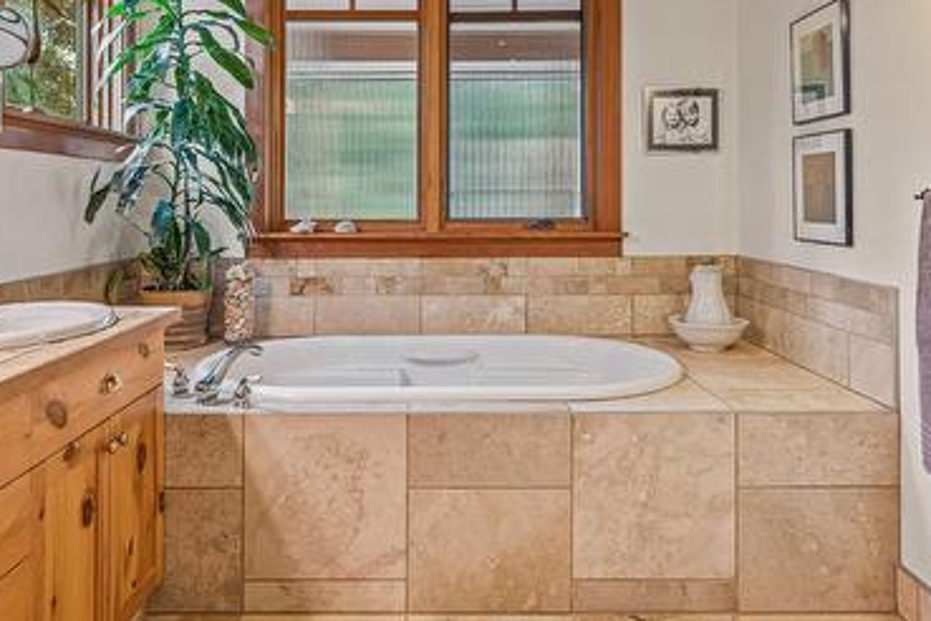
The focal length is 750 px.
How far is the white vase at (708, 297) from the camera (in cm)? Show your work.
Edges: (708, 263), (709, 324)
Physical size: about 23.8 cm
Size in the image = sqrt((709 - 708)^2 + (324 - 263)^2) = 61 px
Depth = focal length * physical size / size in the image = 750 * 23.8 / 61 = 292.6 cm
